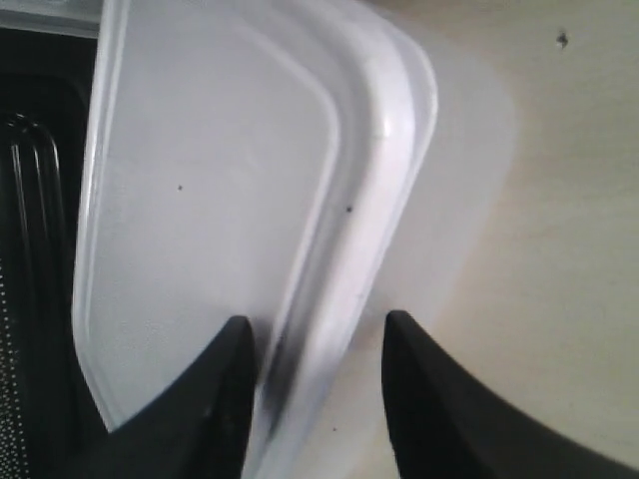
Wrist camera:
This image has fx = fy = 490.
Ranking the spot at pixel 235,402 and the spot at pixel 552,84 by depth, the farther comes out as the spot at pixel 552,84.
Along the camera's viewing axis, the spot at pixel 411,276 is 16.1 cm out.
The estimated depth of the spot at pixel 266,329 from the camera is 11.9 cm.
